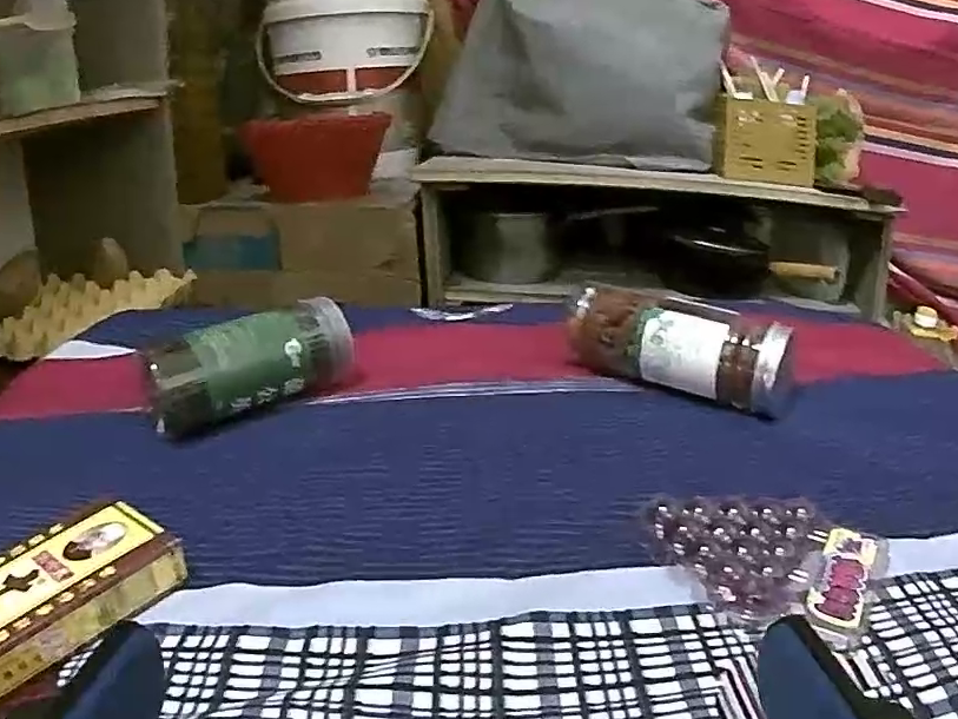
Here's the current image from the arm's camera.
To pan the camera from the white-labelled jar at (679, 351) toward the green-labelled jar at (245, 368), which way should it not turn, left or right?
Right
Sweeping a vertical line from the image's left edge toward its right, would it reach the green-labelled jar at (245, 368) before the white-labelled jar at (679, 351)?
Yes
